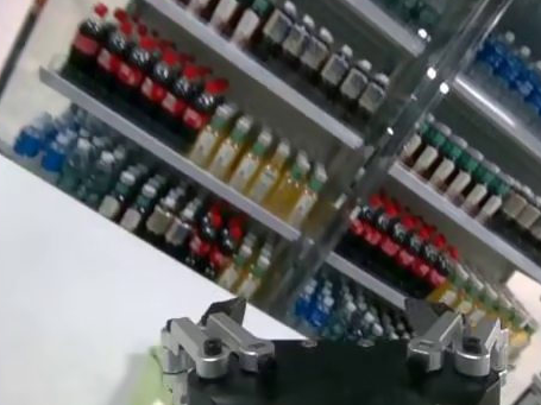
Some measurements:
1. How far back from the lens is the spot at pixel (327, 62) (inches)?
approximately 47.8 in
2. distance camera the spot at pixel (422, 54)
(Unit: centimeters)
approximately 116.1 cm
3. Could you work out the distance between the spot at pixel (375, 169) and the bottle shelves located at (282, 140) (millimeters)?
approximately 371 mm
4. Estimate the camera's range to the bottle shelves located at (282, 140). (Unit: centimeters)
approximately 136.5 cm
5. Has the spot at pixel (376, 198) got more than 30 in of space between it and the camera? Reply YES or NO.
YES
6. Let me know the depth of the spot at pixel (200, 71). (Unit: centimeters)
approximately 132.1 cm
